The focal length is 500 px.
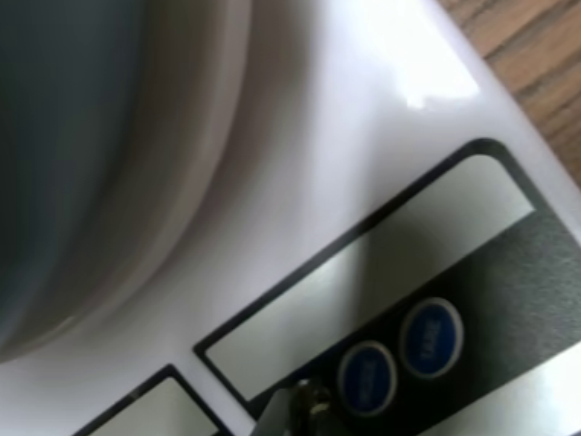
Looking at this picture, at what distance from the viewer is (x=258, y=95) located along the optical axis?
87mm

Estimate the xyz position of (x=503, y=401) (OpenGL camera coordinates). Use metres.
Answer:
(0.038, -0.033, -0.086)

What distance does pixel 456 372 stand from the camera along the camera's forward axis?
86 millimetres

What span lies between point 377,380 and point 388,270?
21 millimetres

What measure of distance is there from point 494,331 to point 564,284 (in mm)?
14

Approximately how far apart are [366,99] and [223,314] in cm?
4.7

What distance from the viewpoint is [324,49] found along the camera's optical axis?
84 millimetres

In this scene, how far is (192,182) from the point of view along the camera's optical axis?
3.60 inches

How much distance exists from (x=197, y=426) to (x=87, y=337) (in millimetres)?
29

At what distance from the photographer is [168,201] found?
3.62 inches

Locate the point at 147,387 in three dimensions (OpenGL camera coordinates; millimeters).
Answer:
(-29, -35, -101)

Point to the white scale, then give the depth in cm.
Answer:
(432, 102), 8.0 cm

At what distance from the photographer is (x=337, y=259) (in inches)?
3.44

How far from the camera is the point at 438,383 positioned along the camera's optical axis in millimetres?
88

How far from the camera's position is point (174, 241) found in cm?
9.5
